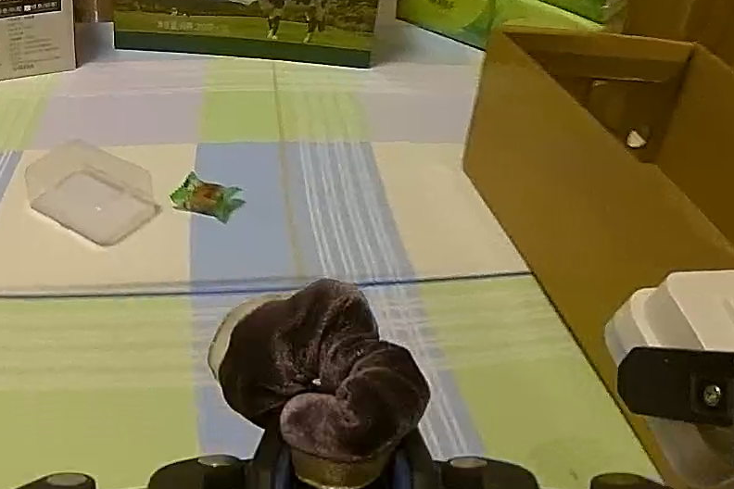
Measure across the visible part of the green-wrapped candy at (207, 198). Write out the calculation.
True size ~ 4.7 cm
Endpoints: (177, 187), (237, 210)
Apparent size = sqrt((237 - 177)**2 + (210 - 187)**2) = 64 px
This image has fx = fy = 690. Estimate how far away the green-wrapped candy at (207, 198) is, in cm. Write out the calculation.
Distance = focal length * true size / apparent size = 690 * 4.7 / 64 = 50.7 cm
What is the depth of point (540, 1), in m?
0.711
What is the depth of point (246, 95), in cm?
63.3
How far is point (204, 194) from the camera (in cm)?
48.6
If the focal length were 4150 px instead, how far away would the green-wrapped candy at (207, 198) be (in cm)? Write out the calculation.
Distance = focal length * true size / apparent size = 4150 * 4.7 / 64 = 304.8 cm
